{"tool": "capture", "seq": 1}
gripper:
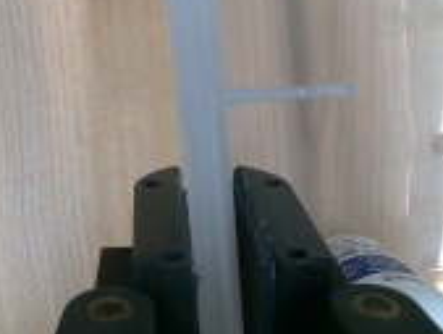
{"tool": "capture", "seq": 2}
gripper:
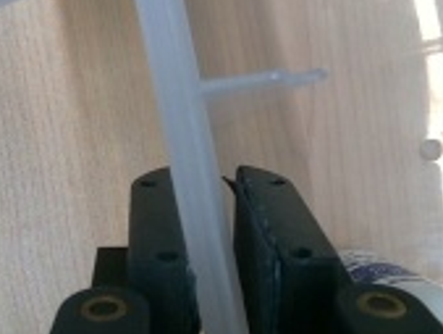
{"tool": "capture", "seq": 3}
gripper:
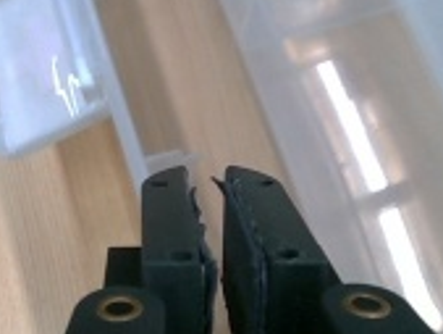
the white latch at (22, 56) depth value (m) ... 0.205
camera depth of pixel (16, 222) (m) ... 0.254
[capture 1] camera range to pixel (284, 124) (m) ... 0.170
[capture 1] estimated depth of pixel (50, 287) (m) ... 0.171
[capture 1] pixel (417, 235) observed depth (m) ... 0.178
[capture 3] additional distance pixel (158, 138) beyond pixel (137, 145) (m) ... 0.103
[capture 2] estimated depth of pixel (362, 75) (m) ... 0.174
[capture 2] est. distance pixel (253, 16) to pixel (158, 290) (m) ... 0.119
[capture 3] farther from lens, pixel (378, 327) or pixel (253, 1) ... pixel (253, 1)
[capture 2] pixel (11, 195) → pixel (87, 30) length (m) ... 0.054
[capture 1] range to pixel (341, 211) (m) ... 0.175
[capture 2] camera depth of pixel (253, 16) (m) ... 0.170
